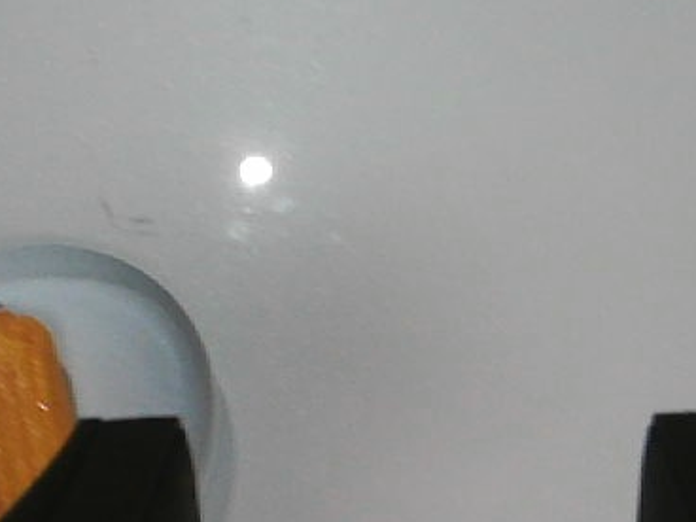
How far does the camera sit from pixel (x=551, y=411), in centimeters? 44
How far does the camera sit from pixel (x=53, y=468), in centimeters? 10
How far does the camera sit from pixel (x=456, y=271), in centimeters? 46
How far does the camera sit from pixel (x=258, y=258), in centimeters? 47
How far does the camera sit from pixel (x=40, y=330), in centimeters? 42
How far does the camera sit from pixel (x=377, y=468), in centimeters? 43
